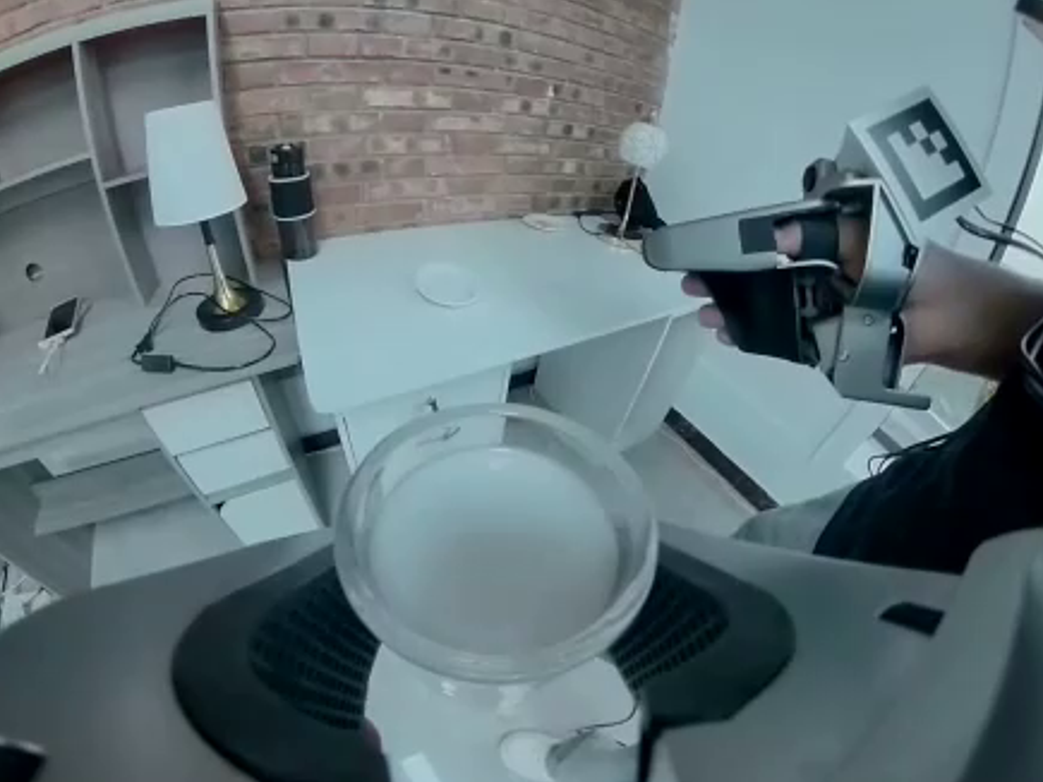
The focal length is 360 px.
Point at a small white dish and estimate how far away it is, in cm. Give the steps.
Location: (449, 284)
Opposite edges: (416, 285), (478, 285)
Span in the image = 478 - 416 = 62 px
Physical span: about 12.4 cm
Depth = focal length * physical span / span in the image = 360 * 12.4 / 62 = 72.0 cm
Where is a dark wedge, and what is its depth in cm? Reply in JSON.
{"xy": [768, 313], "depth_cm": 19.6}
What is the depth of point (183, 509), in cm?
88.8
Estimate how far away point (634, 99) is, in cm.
108.4
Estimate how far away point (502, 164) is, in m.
1.006
